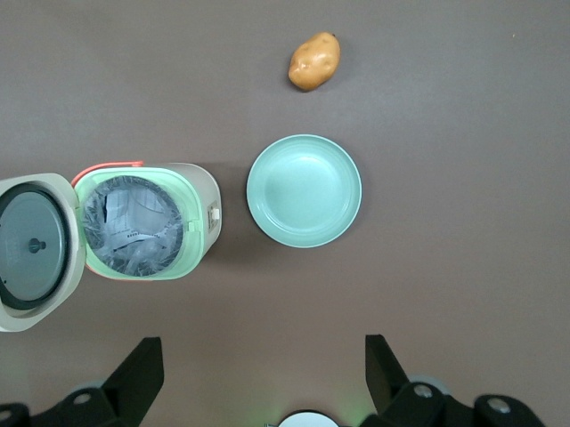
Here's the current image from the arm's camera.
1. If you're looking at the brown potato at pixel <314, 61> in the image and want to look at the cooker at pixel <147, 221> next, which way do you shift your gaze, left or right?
left
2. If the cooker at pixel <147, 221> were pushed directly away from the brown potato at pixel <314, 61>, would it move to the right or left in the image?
left
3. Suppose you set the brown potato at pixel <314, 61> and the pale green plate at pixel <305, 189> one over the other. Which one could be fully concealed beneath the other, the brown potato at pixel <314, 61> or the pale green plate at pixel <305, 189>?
the brown potato
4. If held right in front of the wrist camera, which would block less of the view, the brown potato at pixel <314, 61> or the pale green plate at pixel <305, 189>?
the brown potato
